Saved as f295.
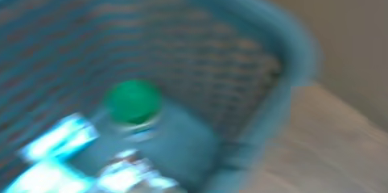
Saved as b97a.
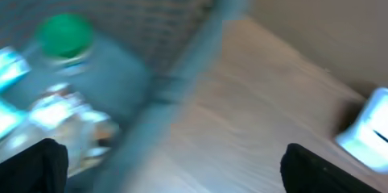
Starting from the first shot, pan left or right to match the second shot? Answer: Right
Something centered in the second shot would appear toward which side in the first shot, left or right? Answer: Right
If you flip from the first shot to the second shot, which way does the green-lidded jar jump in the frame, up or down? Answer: Up
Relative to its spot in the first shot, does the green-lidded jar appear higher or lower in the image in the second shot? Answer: Higher
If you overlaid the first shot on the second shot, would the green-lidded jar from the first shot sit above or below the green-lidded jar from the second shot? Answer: Below
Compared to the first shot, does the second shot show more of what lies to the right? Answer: Yes
